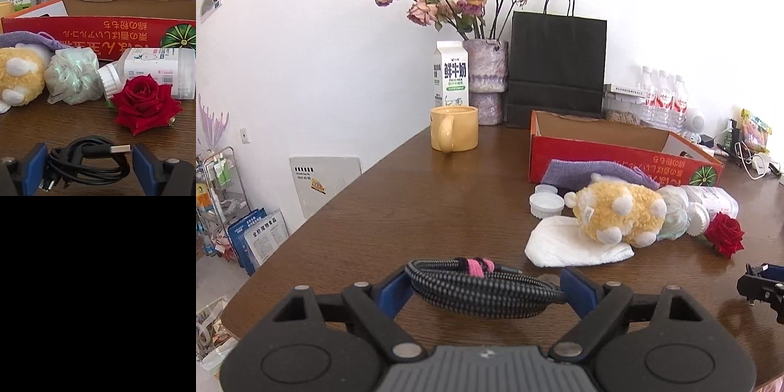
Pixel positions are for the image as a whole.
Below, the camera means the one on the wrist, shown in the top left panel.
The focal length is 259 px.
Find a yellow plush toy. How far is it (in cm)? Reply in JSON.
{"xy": [0, 75], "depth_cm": 25.0}
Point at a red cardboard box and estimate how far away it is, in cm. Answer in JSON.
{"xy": [107, 37], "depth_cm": 34.7}
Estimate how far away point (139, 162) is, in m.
0.114
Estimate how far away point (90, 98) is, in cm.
27.1
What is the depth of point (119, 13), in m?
0.550
